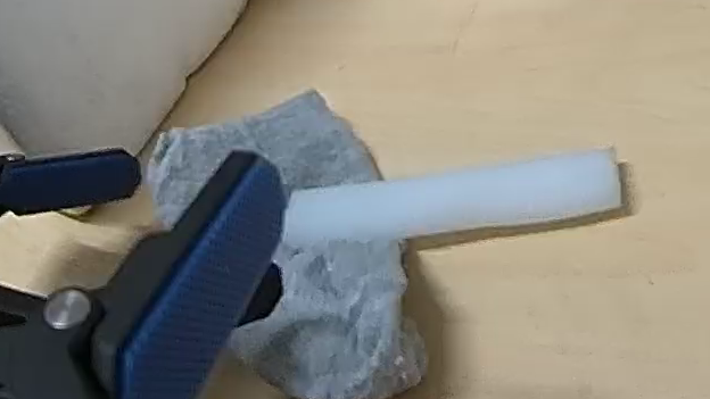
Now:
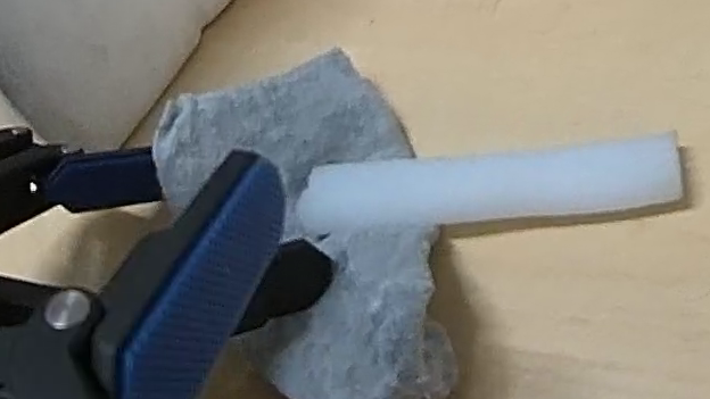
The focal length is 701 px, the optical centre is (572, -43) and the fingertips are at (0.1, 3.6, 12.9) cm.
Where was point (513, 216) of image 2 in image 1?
[473, 227]
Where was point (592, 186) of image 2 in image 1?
[542, 199]
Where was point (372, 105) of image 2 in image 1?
[343, 137]
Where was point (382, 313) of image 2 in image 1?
[361, 304]
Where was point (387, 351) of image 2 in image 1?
[366, 337]
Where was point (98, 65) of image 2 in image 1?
[96, 106]
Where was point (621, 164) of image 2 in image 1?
[568, 178]
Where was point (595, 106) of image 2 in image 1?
[544, 131]
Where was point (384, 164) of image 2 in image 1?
[356, 186]
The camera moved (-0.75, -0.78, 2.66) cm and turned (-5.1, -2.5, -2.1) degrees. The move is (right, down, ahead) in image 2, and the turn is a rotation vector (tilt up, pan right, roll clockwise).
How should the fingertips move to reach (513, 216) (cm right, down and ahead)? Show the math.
In image 1: (473, 227)
Lens distortion: significant, but it mostly cancels in the depth
Without the rotation = (473, 227) rotated by (5.1, 2.5, 2.1) degrees = (498, 153)
Shift in y = 153 - 216 = -63 px
Pixels from centre = 153 - (-43) = 196 px
Depth = (focal length * move down - pixels from centre * move ahead) / shift = (701 * (-0.78) - 196 * 2.66) / (-63) = (-546.78 - 521.36) / (-63) = -1068.14 / (-63) = 17.0 cm
Right of the camera ≈ -1.5 cm
Down from the camera ≈ 6.6 cm
Offset = (right, down, depth) - fingertips = (-1.5, 6.6, 17.0) - (0.1, 3.6, 12.9) = (-1.6, 3.0, 4.1) cm
Would closing now pinch that exact spot? no
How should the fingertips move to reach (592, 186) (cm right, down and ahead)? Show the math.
In image 1: (542, 199)
Lens distortion: small
Without the rotation = (542, 199) rotated by (5.1, 2.5, 2.1) degrees = (566, 130)
Shift in y = 130 - 186 = -56 px
Pixels from centre = 130 - (-43) = 173 px
Depth = (focal length * move down - pixels from centre * move ahead) / shift = (701 * (-0.78) - 173 * 2.66) / (-56) = (-546.78 - 460.18) / (-56) = -1006.96 / (-56) = 18.0 cm
Right of the camera ≈ 0.5 cm
Down from the camera ≈ 6.1 cm
Offset = (right, down, depth) - fingertips = (0.5, 6.1, 18.0) - (0.1, 3.6, 12.9) = (0.4, 2.5, 5.1) cm
Would closing now pinch that exact spot? no
